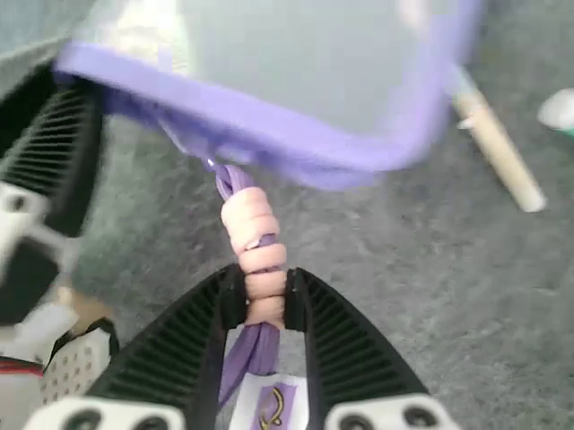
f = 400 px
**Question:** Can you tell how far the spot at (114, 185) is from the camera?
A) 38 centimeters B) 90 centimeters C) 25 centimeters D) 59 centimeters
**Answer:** C) 25 centimeters

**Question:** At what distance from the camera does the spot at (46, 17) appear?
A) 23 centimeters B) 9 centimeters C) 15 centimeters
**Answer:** A) 23 centimeters

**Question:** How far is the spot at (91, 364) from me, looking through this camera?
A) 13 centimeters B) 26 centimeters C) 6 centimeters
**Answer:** B) 26 centimeters

